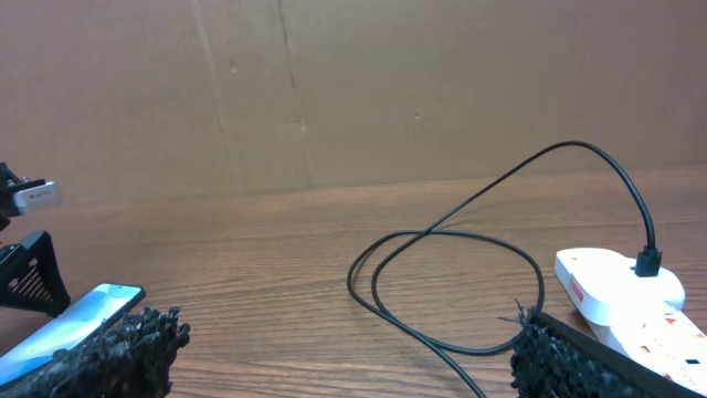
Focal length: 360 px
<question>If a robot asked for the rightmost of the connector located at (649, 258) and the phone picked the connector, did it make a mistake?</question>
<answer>no</answer>
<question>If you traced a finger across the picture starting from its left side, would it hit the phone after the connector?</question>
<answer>no</answer>
